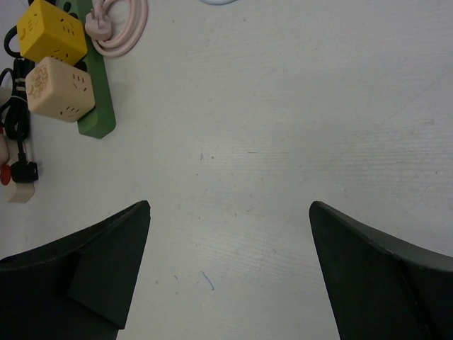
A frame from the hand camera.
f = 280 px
Operator: Suppose the green power strip at (98, 123) gets nudged to the left in the picture; would it end up more centred?
Robot: no
Operator: Tearing strips off a print of this image starting at its top, which of the green power strip at (98, 123) or the yellow cube adapter at (49, 32) is torn away first?
Robot: the yellow cube adapter
